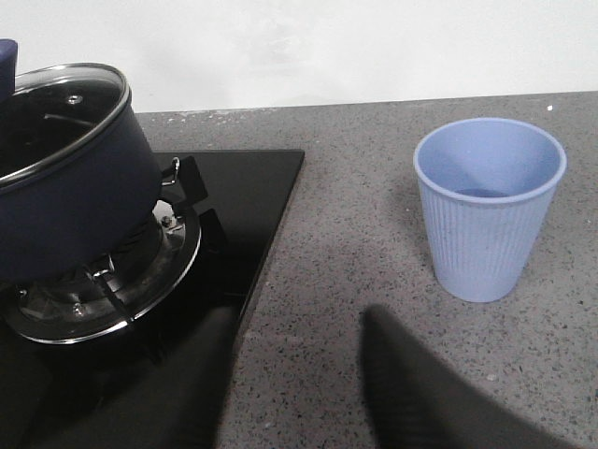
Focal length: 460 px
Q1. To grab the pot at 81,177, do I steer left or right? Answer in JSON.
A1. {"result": "left"}

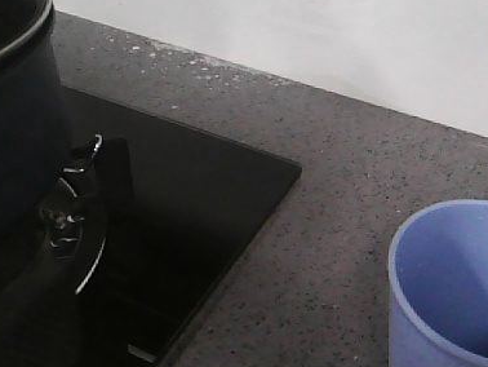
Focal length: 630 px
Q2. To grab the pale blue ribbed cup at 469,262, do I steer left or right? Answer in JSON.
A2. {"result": "right"}

